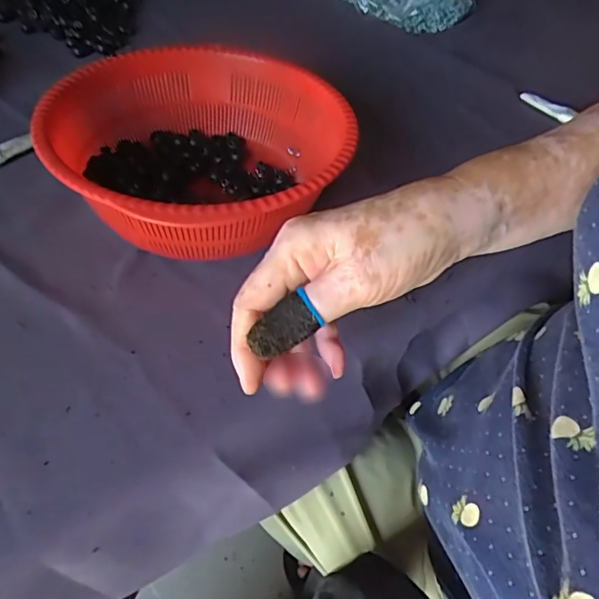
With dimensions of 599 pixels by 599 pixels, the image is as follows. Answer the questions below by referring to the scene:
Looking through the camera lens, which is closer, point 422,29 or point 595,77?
point 422,29

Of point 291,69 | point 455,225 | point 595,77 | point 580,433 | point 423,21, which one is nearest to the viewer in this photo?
point 580,433

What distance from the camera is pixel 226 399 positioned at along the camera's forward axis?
1.153 ft

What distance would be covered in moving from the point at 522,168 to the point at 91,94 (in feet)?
1.144

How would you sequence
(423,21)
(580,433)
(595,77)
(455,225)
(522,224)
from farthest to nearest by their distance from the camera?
(595,77) → (423,21) → (522,224) → (455,225) → (580,433)

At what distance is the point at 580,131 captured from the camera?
302mm

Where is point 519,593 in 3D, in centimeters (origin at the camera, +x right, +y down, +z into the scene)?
(10.3, 13.7, 25.6)

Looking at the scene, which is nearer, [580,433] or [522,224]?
[580,433]

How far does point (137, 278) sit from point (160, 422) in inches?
4.94

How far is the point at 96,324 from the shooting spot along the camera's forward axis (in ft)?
1.278

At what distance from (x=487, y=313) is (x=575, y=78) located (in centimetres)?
89.5

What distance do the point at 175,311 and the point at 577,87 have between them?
1.132m

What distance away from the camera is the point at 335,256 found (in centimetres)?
25.5

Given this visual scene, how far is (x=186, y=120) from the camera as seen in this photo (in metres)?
0.530

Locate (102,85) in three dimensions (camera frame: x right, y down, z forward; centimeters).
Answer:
(-16.4, -17.9, 45.7)

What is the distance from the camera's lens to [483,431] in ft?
1.087

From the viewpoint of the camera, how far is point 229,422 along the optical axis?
13.59 inches

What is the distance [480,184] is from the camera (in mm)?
269

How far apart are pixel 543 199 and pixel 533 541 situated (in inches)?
6.77

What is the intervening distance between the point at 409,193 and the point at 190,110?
0.333 meters

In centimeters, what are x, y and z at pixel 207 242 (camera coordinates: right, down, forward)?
(-6.5, -4.0, 38.5)

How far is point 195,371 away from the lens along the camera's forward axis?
36.8 cm

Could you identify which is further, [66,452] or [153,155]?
[153,155]
